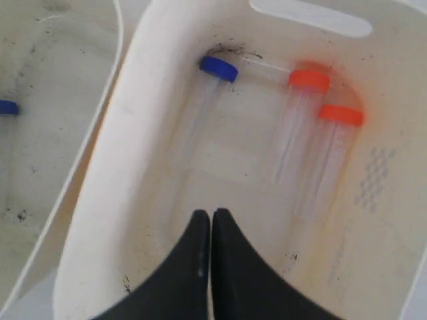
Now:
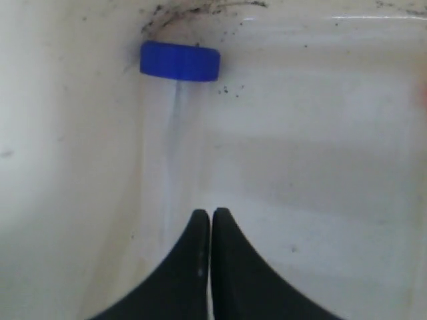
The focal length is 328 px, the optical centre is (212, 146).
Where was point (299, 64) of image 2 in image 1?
[269, 87]
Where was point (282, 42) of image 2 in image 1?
[264, 75]
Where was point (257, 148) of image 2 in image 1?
[241, 121]
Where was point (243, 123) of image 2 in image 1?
[237, 107]
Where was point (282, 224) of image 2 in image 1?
[244, 161]
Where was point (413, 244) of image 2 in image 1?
[301, 179]
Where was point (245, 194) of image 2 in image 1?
[229, 143]
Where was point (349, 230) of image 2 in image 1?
[275, 169]
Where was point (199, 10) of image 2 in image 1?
[231, 50]
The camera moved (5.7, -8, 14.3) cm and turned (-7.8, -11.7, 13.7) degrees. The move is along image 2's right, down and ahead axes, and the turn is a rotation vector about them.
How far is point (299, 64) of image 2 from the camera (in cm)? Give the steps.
In image 1: (269, 87)
Lens distortion: small
Without the rotation = (269, 87) rotated by (7.8, 11.7, -13.7) degrees = (321, 13)
Disparity in y = 13 - 64 = -51 px
Pixels from centre = 13 - 146 = -133 px
Depth = (focal length · move down - pixels from centre · move ahead) / disparity = (328 · (-8) - (-133) · 14.3) / (-51) = (-2624 - (-1901.9)) / (-51) = -722.1 / (-51) = 14.2 cm
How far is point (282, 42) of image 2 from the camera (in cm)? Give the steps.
In image 1: (264, 75)
Lens distortion: small
Without the rotation = (264, 75) rotated by (7.8, 11.7, -13.7) degrees = (313, 2)
Disparity in y = 2 - 42 = -40 px
Pixels from centre = 2 - 146 = -144 px
Depth = (focal length · move down - pixels from centre · move ahead) / disparity = (328 · (-8) - (-144) · 14.3) / (-40) = (-2624 - (-2059.2)) / (-40) = -564.8 / (-40) = 14.1 cm
